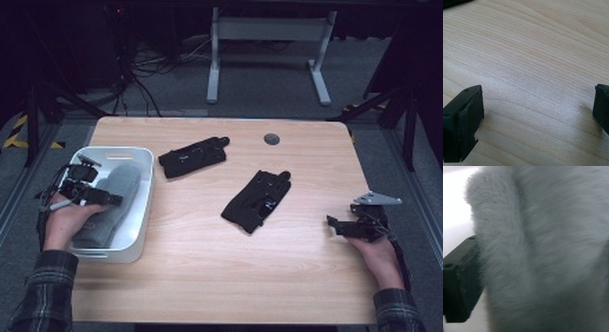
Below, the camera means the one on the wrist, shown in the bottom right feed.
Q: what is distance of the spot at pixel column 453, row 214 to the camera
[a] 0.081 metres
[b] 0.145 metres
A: [b]
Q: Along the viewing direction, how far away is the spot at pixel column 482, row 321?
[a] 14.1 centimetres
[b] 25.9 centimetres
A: [a]
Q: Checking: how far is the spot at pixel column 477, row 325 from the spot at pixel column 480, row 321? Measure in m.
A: 0.004 metres
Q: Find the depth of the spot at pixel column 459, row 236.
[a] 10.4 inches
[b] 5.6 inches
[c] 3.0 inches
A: [b]
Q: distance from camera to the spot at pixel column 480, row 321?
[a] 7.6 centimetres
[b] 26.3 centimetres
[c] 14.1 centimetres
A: [c]
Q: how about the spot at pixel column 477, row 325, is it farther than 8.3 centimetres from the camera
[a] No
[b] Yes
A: [b]
